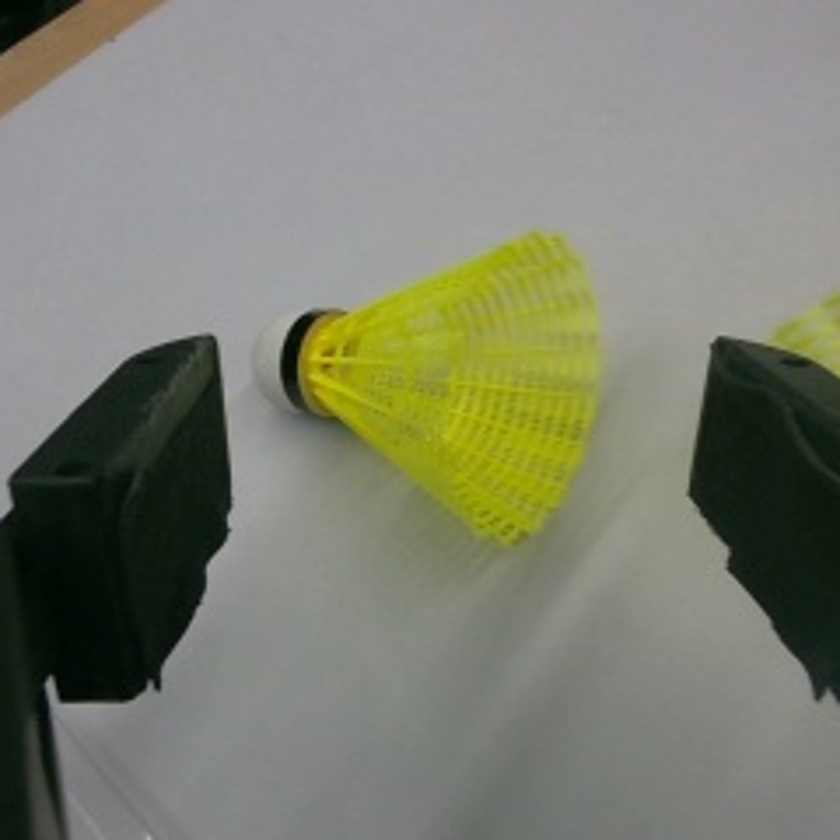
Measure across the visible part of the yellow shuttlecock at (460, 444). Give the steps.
Actual size ≈ 5.8 cm
Endpoints: (409, 289), (492, 538)
Size in the image = √((492 − 409)² + (538 − 289)²) = 262 px
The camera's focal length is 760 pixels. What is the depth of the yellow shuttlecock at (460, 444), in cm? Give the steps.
Distance from the camera = focal length × actual size / size in the image = 760 × 5.8 / 262 = 16.8 cm
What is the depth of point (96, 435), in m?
0.080
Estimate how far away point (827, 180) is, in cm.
21.5
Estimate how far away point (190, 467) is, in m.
0.092
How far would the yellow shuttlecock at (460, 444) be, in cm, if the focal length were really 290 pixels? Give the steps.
Distance from the camera = focal length × actual size / size in the image = 290 × 5.8 / 262 = 6.4 cm
